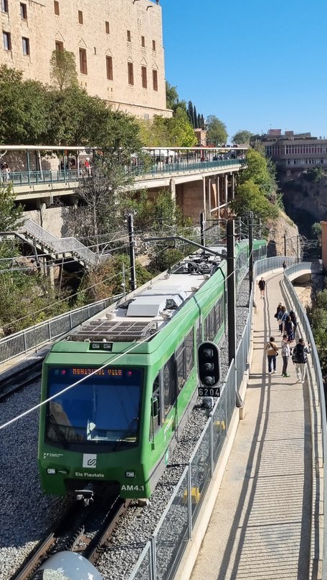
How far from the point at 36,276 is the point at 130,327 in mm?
16195

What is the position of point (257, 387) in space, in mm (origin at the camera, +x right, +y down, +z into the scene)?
(2616, 2692, 16910)

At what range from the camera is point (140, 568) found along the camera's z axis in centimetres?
648

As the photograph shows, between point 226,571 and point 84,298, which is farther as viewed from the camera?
point 84,298

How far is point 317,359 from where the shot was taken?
1680cm

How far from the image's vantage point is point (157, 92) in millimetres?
66407

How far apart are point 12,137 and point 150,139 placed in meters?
25.9

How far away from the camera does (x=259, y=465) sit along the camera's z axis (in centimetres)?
1204

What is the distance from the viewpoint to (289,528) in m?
9.66

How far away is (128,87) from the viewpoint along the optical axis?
59.2m

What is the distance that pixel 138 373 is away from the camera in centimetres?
934

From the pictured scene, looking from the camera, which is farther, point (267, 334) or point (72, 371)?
point (267, 334)

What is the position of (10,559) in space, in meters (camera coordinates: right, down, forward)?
(-2.14, 3.79, 8.77)

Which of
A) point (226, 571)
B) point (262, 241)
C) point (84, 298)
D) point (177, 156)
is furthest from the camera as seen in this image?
point (177, 156)

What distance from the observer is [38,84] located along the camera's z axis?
116 feet

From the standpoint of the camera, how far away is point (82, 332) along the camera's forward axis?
35.9 feet

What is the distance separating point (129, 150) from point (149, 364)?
94.7 feet

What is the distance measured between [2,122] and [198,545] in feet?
87.0

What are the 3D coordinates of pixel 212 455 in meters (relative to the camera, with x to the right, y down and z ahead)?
(0.84, 2.80, 10.41)

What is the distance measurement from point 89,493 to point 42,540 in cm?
96

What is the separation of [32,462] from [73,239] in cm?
1734

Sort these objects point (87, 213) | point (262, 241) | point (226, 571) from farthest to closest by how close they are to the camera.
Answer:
point (262, 241), point (87, 213), point (226, 571)

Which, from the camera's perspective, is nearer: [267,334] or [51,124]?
[267,334]
